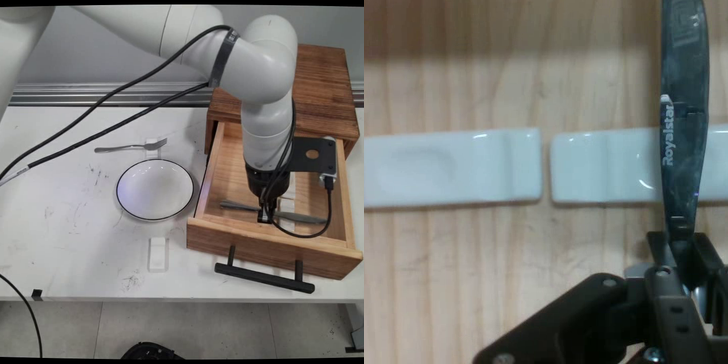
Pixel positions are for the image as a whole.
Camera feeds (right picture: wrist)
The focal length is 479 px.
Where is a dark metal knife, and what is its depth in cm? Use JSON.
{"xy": [684, 102], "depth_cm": 18.3}
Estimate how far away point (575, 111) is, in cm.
23.5
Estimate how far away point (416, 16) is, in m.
0.242
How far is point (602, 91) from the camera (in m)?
0.233
